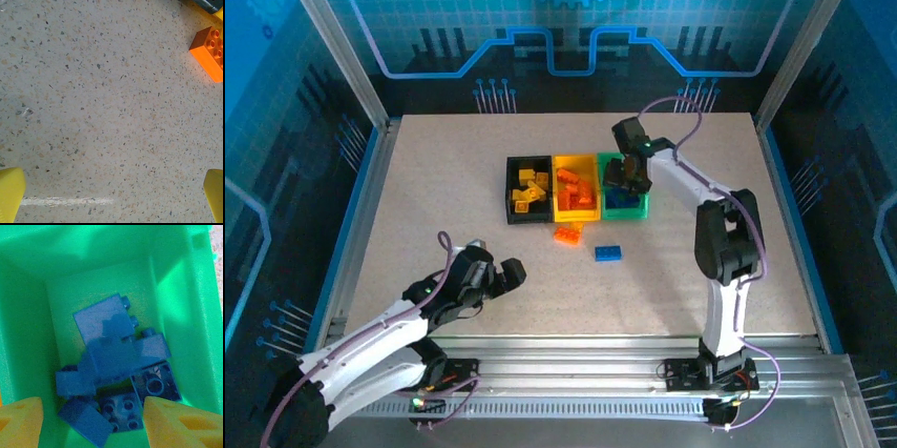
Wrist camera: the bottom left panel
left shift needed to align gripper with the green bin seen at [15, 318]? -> yes
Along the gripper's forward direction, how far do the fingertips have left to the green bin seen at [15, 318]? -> about 3.8 cm
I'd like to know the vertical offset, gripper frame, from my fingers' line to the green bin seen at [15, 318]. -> up by 3.4 cm
